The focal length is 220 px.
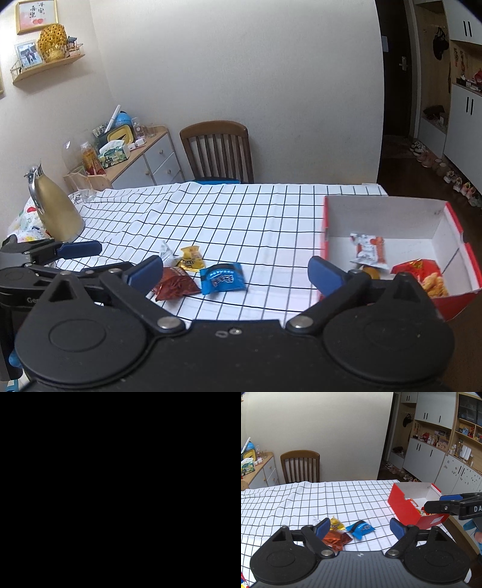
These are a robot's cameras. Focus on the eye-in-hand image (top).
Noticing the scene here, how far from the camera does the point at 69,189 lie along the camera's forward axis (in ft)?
2.869

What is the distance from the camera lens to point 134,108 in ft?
4.065

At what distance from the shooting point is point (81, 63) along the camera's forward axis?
0.875m

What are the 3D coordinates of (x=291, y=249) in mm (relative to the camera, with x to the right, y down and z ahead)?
(112, 89, 440)

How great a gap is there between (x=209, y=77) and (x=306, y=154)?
694 mm

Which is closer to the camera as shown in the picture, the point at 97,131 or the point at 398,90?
the point at 97,131

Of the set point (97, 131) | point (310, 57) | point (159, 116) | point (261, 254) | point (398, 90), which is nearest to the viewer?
point (261, 254)

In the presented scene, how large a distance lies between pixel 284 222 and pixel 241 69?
89.4cm

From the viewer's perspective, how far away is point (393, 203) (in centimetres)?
34.8

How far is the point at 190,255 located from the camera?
42.8 centimetres

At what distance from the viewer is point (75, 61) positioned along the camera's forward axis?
83.4cm

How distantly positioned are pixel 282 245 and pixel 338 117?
93.3 centimetres

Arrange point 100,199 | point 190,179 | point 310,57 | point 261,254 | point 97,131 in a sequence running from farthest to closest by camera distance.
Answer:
point 190,179 > point 97,131 > point 310,57 > point 100,199 > point 261,254

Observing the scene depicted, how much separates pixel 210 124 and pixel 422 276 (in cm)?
117.0

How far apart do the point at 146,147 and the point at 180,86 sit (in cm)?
39.6

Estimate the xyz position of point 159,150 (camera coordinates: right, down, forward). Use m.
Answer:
(-0.442, -0.314, 1.208)

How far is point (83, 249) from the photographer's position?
8.82 inches

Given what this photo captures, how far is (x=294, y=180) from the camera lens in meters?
1.349

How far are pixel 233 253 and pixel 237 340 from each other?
1.366 feet

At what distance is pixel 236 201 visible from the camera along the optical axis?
0.606 metres

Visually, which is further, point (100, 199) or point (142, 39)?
point (142, 39)

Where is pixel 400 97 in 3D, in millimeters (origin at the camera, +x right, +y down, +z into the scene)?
(2046, -1338, 2011)

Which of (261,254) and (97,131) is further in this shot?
(97,131)
